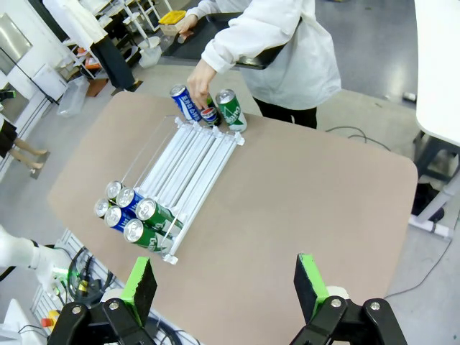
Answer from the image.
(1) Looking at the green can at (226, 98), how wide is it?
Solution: Maybe 1.9 in.
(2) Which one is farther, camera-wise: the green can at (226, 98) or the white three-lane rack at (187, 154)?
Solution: The white three-lane rack is more distant.
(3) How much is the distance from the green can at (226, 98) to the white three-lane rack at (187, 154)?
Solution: It comes to 8.1 in.
